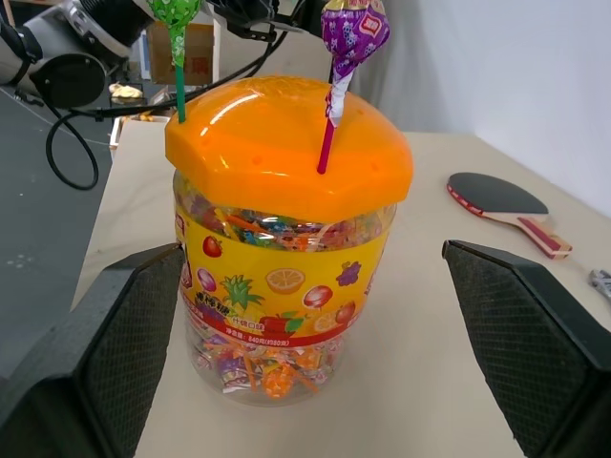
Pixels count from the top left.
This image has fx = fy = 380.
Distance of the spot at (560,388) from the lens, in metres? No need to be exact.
around 0.06 metres
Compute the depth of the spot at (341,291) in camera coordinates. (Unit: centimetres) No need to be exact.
around 20 centimetres
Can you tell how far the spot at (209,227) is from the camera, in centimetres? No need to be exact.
around 18 centimetres
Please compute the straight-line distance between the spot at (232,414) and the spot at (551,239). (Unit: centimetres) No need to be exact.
around 44 centimetres
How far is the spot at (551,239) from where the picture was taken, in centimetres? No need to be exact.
around 47 centimetres
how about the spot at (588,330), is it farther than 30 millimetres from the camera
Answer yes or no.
yes
